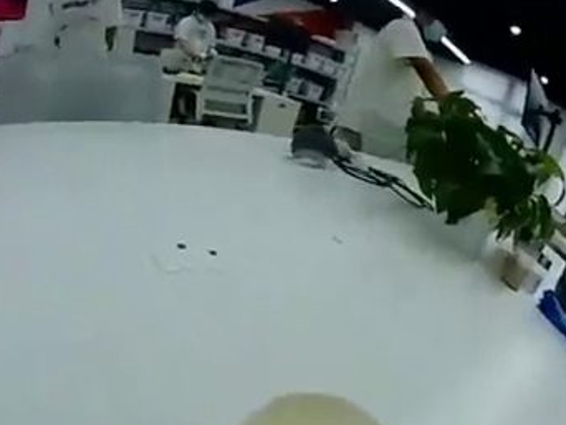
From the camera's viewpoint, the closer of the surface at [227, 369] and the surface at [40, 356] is the surface at [40, 356].
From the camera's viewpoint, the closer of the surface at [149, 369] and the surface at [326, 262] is the surface at [149, 369].
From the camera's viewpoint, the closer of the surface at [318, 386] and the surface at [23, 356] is the surface at [23, 356].
